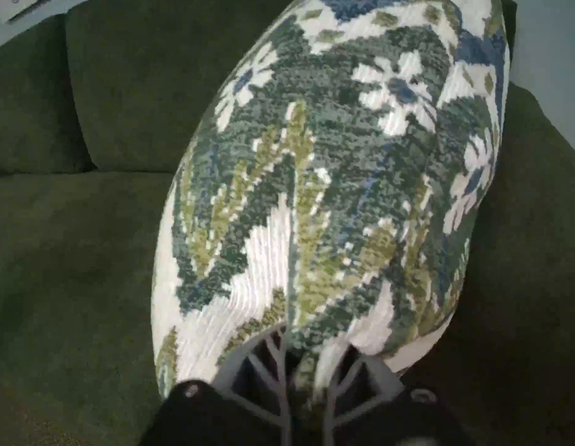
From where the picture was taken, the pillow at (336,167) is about 0.104 m away.
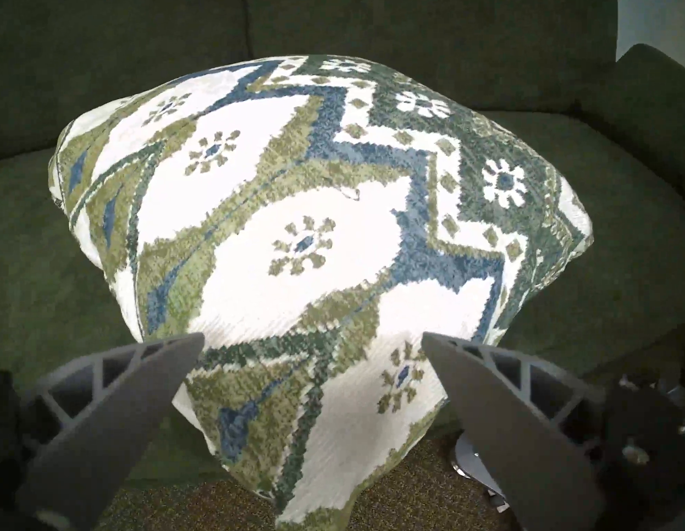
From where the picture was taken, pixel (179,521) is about 0.619 m away.
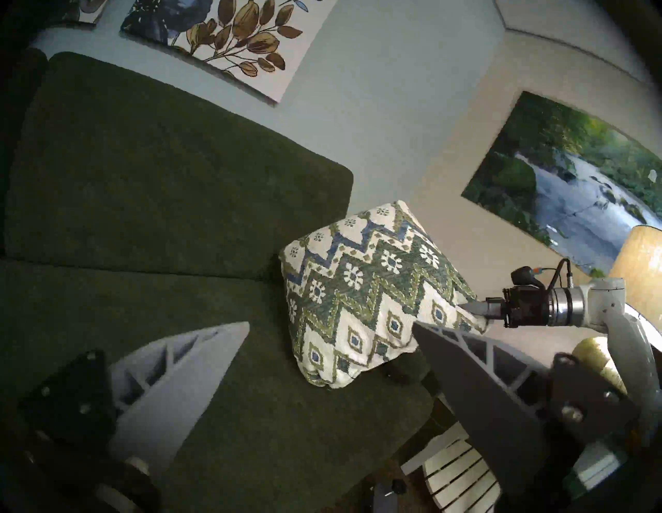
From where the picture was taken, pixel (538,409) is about 0.052 m away.
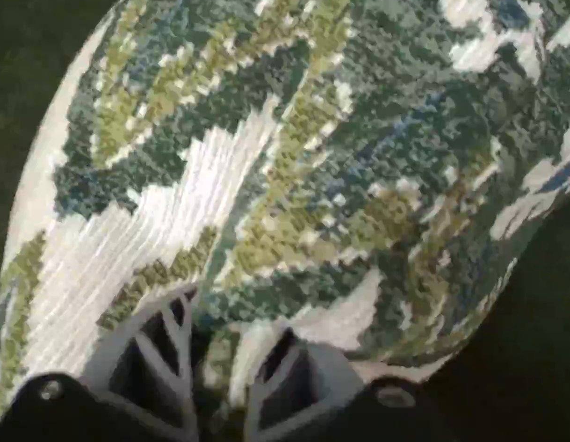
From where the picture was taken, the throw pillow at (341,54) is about 0.099 m away.
